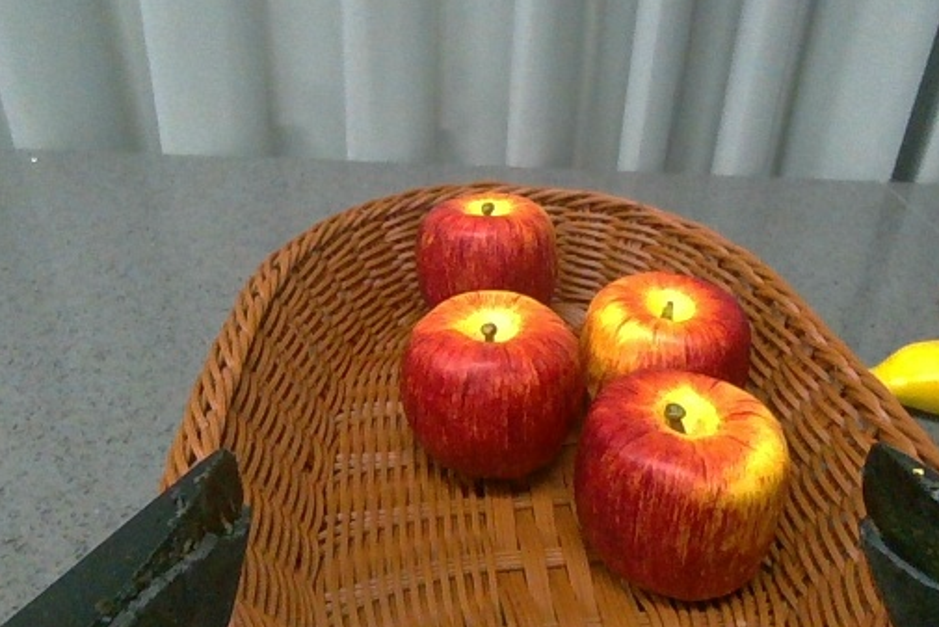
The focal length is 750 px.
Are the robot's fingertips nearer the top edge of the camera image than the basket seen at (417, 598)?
Yes.
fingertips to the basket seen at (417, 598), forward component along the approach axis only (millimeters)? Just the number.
85
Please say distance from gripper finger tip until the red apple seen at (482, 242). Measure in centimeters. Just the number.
24.2
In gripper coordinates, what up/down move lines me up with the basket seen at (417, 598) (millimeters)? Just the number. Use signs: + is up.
-137
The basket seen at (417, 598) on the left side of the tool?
Yes.
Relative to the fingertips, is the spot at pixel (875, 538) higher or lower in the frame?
Lower.
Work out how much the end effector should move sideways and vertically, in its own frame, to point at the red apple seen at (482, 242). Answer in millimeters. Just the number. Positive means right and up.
-4, -77
